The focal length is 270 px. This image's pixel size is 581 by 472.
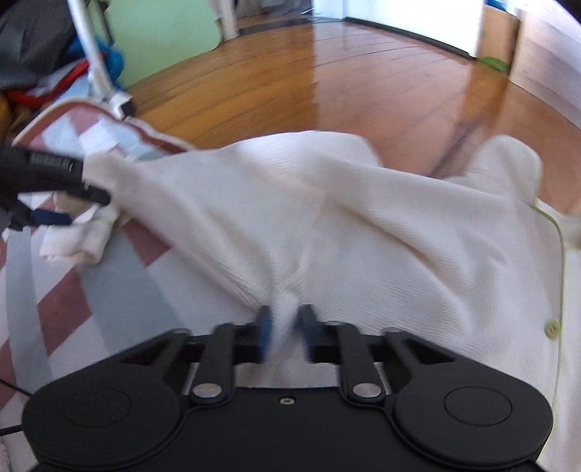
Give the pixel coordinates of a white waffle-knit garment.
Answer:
(327,218)

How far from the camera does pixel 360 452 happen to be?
0.039 m

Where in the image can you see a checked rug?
(109, 298)

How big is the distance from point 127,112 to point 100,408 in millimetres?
550

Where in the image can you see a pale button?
(553,329)

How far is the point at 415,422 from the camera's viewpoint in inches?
1.69

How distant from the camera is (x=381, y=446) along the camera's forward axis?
40 millimetres

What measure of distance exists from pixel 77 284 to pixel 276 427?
26.0 cm

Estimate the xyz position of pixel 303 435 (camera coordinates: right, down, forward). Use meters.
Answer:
(0.004, 0.036, 0.044)

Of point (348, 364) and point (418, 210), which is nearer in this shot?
point (348, 364)

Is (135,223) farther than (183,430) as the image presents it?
Yes

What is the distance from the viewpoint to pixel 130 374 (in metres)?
0.057

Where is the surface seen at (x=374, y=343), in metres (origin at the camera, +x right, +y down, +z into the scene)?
(0.030, 0.031, 0.083)

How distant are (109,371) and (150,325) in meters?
0.146

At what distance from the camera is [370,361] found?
6.9 centimetres

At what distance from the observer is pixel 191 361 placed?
83 millimetres

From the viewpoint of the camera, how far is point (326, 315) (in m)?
0.160

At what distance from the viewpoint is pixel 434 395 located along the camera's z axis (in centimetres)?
5.0

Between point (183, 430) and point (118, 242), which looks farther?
point (118, 242)

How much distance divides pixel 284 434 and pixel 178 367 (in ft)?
0.138
